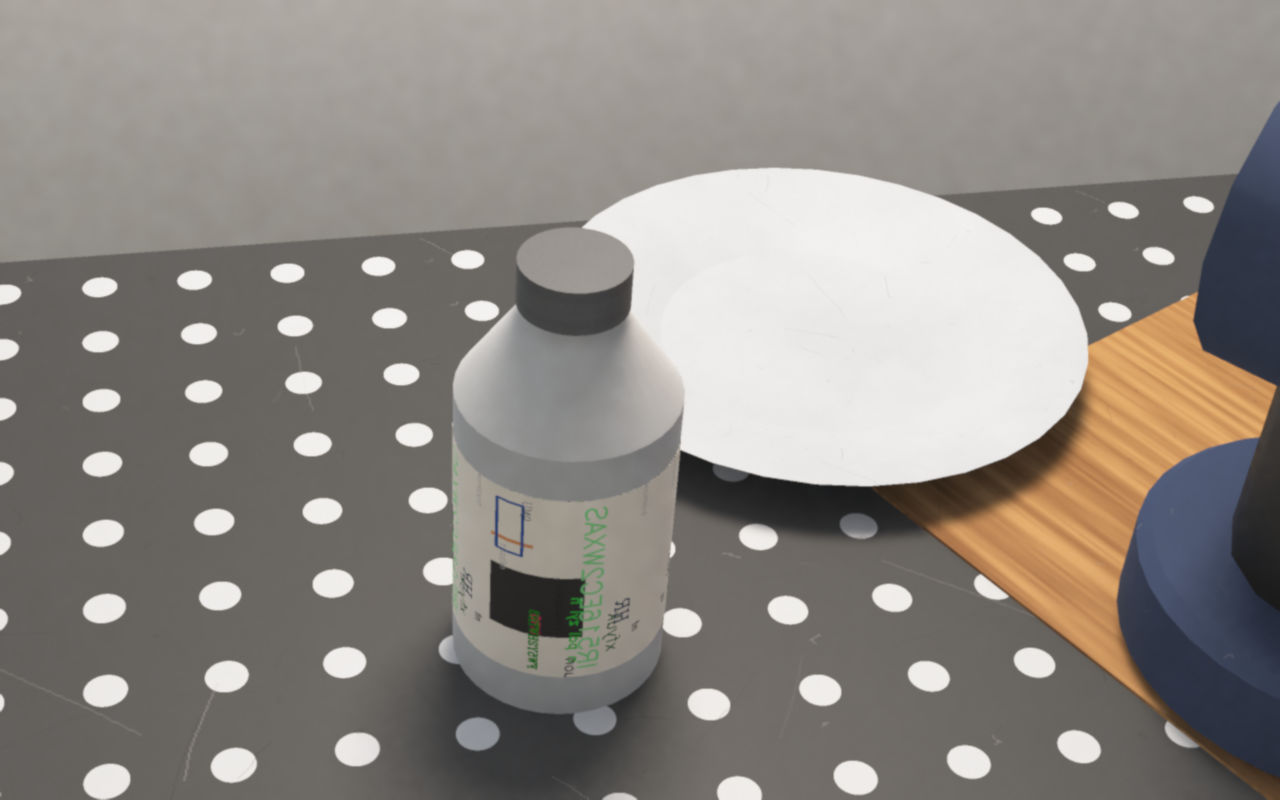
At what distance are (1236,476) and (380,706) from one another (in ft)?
0.88

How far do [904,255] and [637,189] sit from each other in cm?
38.8

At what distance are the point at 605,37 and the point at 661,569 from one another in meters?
0.55

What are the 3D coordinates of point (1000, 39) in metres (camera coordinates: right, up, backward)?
(0.204, 0.204, -1.090)

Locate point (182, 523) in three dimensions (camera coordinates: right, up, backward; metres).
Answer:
(-0.143, -0.039, -0.600)

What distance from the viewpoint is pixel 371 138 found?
3.407ft

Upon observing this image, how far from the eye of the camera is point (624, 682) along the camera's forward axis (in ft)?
1.80

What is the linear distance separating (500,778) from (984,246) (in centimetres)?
30.7

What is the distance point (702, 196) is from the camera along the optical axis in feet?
2.43

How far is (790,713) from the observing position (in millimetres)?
552

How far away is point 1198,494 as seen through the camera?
584 millimetres

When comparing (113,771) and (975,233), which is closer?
(113,771)

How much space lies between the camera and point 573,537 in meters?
0.51

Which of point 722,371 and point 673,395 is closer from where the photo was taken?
point 673,395

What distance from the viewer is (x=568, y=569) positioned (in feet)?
1.68

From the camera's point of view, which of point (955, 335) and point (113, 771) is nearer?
point (113, 771)

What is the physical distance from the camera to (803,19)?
41.46 inches

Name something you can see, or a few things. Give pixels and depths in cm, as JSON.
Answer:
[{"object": "bottle", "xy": [564, 484], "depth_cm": 49.4}]
